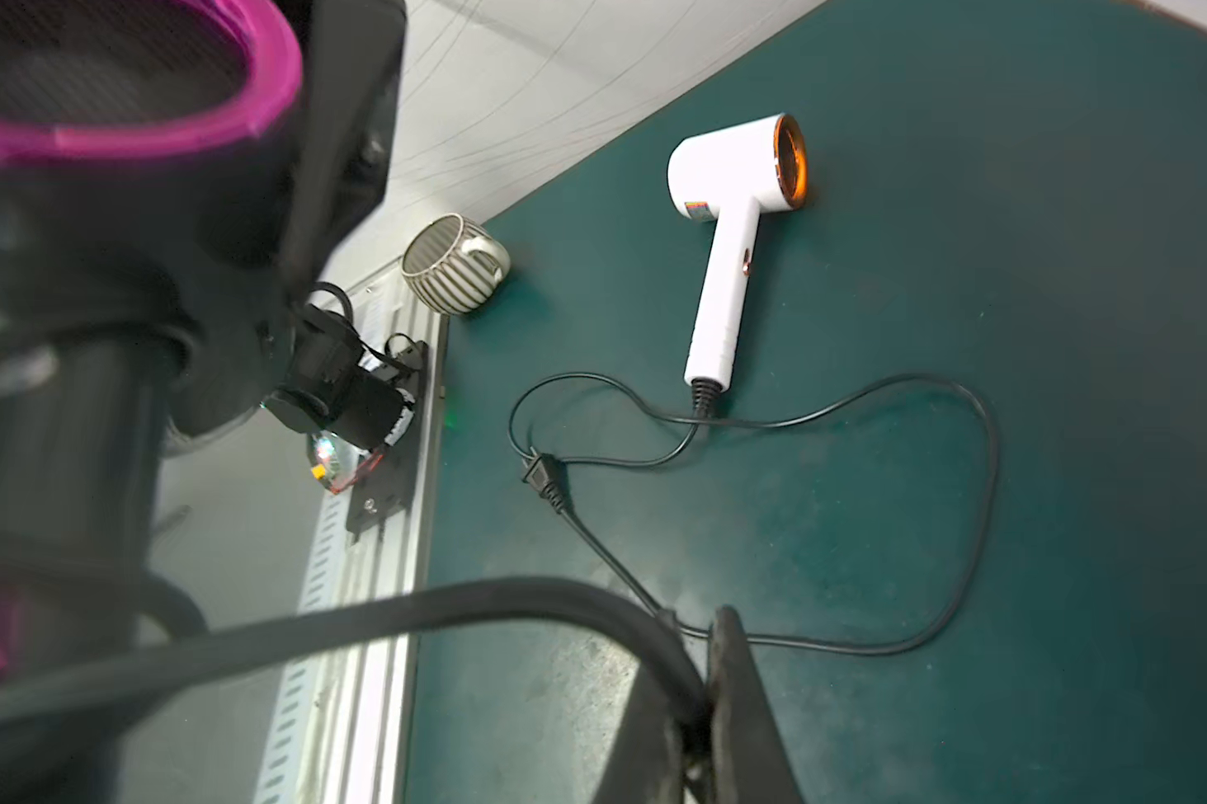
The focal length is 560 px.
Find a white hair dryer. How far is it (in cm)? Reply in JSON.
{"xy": [733, 229], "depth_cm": 47.7}
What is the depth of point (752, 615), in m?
0.337
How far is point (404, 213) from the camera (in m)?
0.763
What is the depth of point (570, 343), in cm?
55.5
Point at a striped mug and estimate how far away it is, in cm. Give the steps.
Location: (453, 264)
Opposite edges: (420, 231), (489, 300)
Span in the image = sqrt((489 - 420)**2 + (300 - 231)**2) = 98 px
True span ~ 11.4 cm
Depth = focal length * true span / span in the image = 560 * 11.4 / 98 = 65.1 cm
